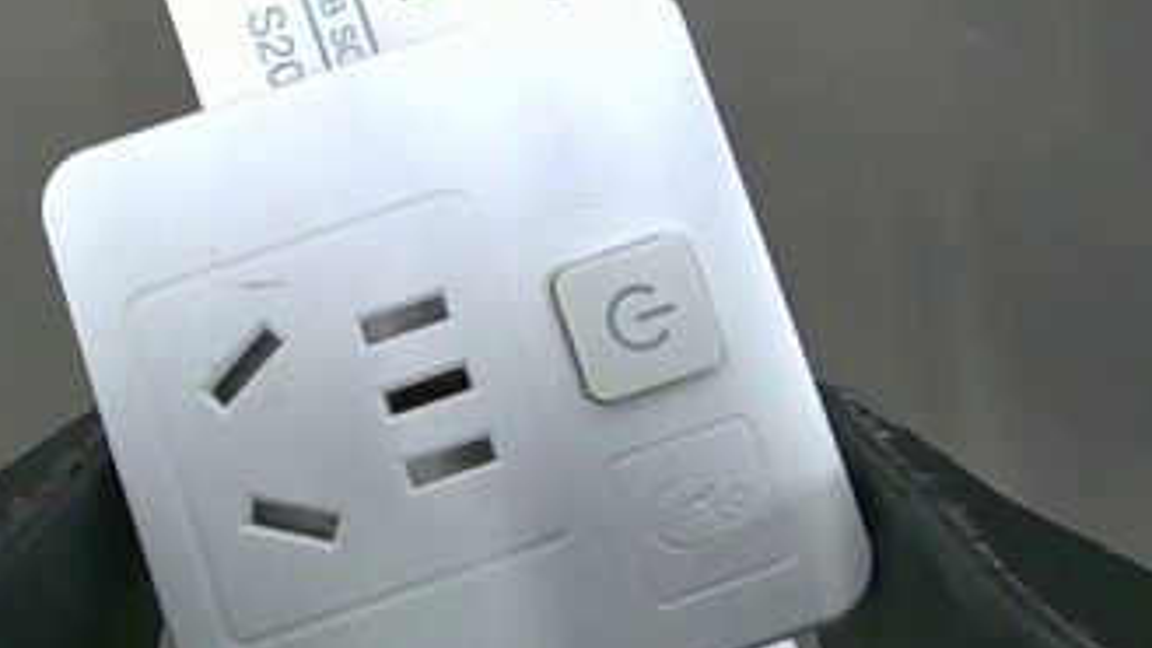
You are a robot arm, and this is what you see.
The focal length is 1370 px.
The estimated distance from the grey power button at pixel (x=639, y=313) to the square white plug adapter at pixel (x=474, y=446) is 1.8 cm.
The real-world width of the grey power button is close to 1.3 cm.
In this image, the depth of the square white plug adapter at pixel (x=474, y=446) is roughly 11.7 cm.
